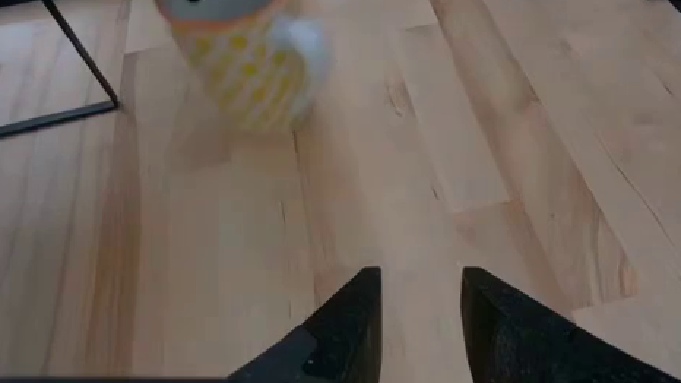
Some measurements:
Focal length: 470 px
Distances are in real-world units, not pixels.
Between the spot at pixel (x=558, y=256) and the spot at pixel (x=101, y=122), what's the distance? 36.0 cm
Find the real distance, not the image one, between the spot at pixel (x=655, y=176) and the spot at pixel (x=376, y=16). 26.6 cm
Estimate how far from the lens the spot at pixel (x=567, y=358) is. 6.1 cm
Tell me if the spot at pixel (x=655, y=176) is nearer to the camera than 20 cm. no
